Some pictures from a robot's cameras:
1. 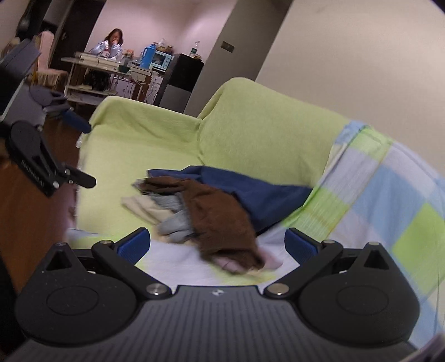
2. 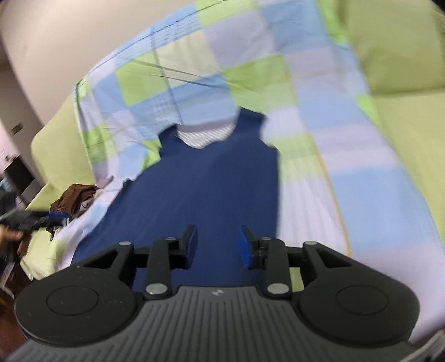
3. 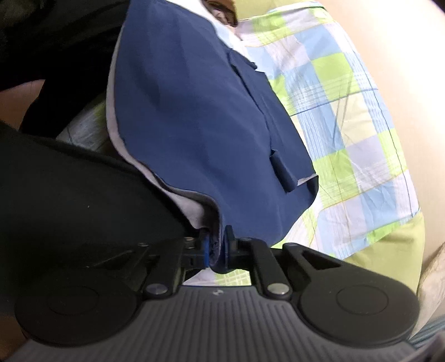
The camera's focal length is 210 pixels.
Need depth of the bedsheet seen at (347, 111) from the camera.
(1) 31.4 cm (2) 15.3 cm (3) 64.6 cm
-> 3
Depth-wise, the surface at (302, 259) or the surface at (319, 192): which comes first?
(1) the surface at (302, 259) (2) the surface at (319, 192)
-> 1
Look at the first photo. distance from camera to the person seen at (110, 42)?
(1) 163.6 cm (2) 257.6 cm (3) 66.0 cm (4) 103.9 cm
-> 2
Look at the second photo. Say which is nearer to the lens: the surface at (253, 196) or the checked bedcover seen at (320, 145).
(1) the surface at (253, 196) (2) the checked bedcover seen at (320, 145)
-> 1
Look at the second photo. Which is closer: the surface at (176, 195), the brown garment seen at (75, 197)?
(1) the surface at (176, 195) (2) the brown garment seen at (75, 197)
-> 1
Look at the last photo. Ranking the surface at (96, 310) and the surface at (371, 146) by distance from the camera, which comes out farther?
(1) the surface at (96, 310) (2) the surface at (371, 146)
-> 2
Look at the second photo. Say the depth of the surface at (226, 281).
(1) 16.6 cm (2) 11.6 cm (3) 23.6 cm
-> 3
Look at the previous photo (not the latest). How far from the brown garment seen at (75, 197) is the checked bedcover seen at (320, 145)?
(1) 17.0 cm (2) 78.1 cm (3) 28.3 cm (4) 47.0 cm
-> 2
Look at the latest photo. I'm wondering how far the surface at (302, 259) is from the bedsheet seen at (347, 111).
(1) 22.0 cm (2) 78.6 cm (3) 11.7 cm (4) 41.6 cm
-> 2
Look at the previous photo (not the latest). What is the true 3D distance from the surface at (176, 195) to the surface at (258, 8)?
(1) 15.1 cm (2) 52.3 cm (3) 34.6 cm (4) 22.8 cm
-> 2
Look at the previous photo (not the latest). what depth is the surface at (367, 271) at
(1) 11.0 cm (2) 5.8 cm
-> 2
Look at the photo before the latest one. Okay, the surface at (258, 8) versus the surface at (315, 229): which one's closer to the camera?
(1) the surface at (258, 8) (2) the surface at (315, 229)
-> 2
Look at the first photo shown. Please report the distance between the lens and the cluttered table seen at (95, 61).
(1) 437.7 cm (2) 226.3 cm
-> 2
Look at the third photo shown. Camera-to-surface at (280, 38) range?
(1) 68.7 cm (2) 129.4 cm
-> 1
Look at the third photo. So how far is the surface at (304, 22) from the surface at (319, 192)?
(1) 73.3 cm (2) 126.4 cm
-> 1
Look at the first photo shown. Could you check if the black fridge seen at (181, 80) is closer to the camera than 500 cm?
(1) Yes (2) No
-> 1
